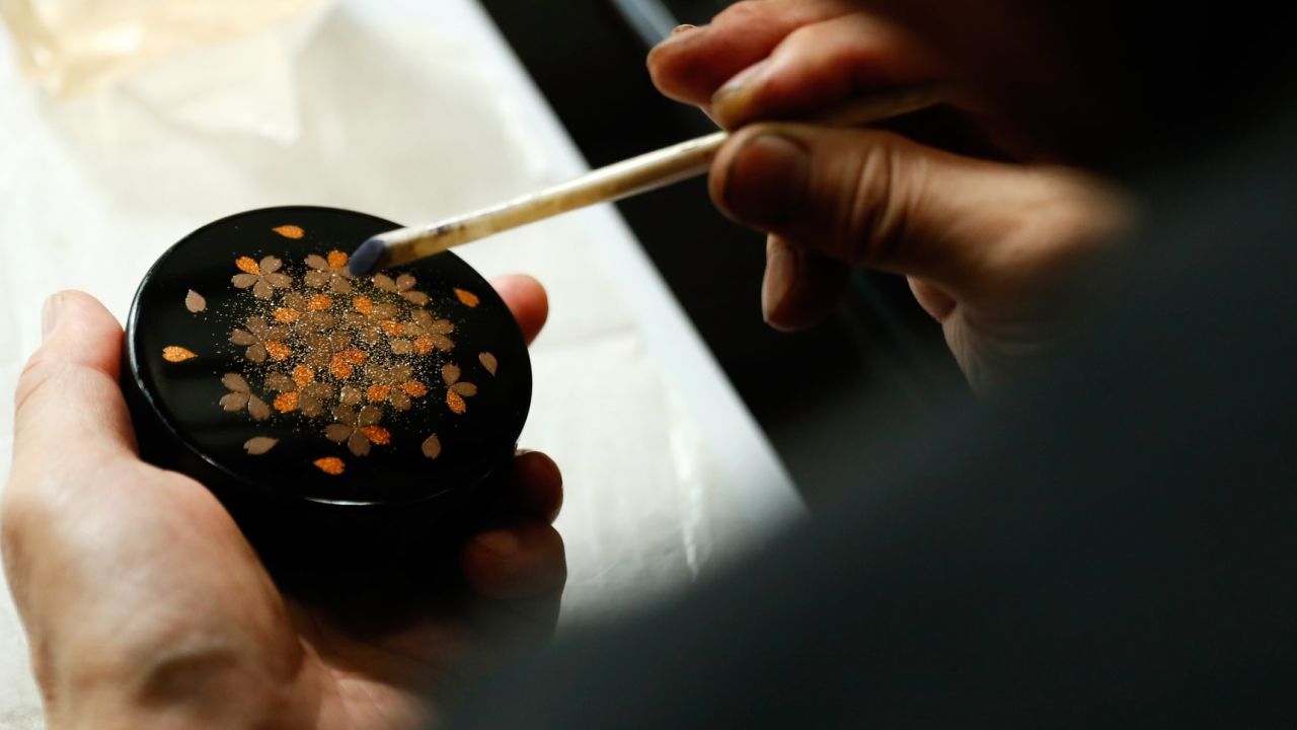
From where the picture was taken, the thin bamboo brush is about 10 inches away.
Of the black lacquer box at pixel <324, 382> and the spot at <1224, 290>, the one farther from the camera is the black lacquer box at pixel <324, 382>.
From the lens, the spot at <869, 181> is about 10 inches away.
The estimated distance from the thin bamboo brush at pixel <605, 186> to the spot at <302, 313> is 3 inches.
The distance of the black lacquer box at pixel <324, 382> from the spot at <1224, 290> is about 7 inches.
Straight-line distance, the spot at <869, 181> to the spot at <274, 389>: 4 inches.
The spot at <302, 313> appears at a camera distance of 11 inches.
